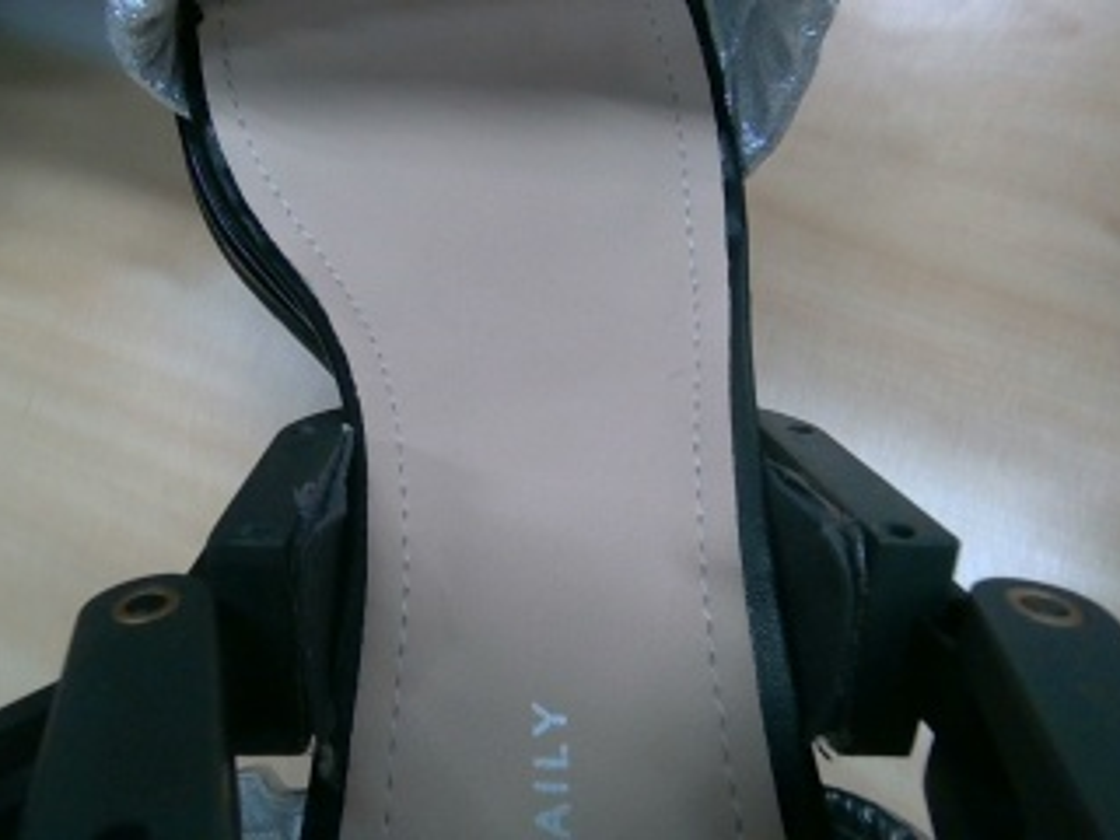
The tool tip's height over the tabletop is 5 cm.
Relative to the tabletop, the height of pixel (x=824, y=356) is 0 cm.
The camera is 16 cm above the tabletop.
